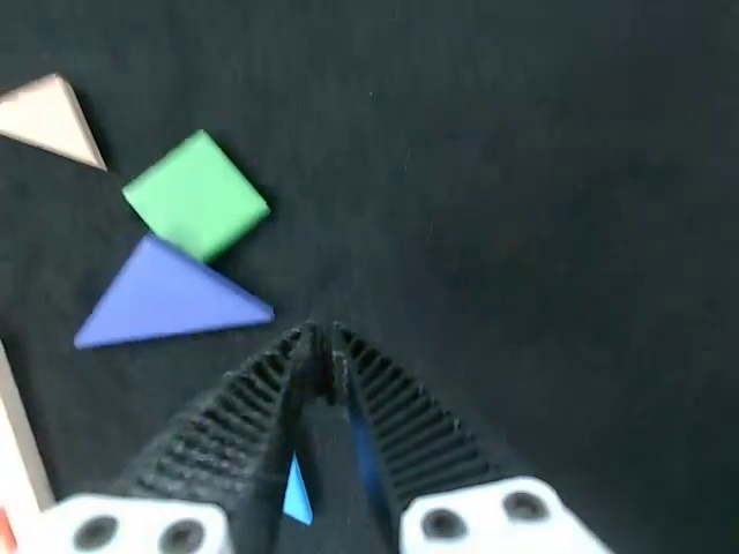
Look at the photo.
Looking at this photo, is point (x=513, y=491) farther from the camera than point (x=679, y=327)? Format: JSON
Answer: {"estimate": false}
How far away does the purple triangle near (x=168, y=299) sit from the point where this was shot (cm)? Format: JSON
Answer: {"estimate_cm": 17.4}
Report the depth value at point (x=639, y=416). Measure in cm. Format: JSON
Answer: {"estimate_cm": 18.0}
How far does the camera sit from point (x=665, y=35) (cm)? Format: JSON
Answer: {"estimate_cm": 19.5}
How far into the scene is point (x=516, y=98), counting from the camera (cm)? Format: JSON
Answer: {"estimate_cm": 19.2}
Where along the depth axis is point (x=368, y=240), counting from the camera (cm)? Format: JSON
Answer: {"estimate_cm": 18.7}
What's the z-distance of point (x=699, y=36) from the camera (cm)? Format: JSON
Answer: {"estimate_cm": 19.5}
